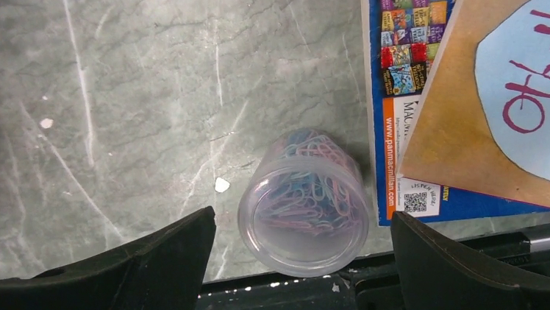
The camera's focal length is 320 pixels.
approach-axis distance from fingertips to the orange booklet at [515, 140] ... 0.025 meters.
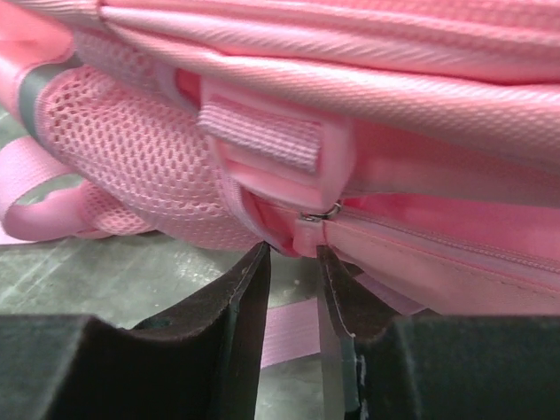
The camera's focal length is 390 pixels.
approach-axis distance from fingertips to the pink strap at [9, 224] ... 0.021 meters.
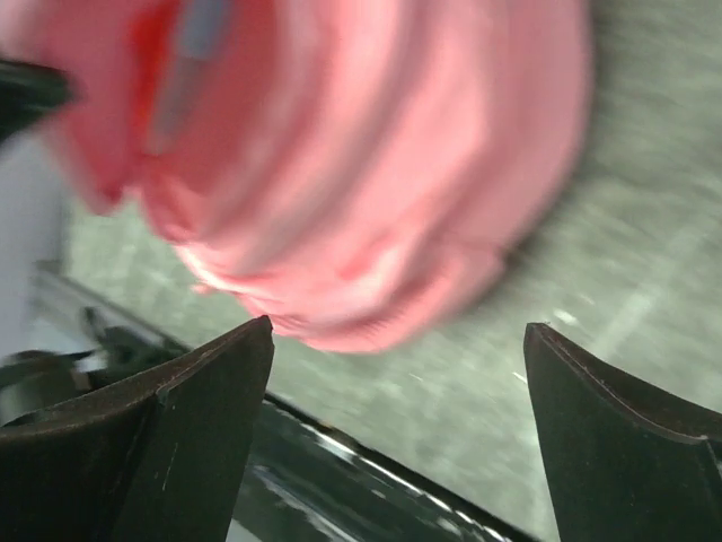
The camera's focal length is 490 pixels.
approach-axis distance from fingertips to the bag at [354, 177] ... 0.085 meters.
